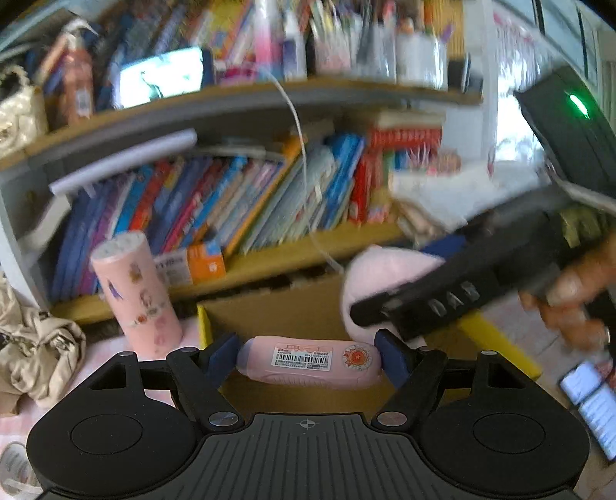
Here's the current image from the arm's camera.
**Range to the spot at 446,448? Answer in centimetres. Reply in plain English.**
Maybe 4.7 centimetres.

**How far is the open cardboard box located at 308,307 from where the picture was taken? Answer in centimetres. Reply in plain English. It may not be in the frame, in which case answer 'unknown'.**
Its depth is about 32.0 centimetres.

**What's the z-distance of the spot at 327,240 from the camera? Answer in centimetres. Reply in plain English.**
Around 54.4 centimetres.

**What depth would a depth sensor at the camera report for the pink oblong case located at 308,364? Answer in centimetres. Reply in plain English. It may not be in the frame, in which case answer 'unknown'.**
It's roughly 13.2 centimetres from the lens.

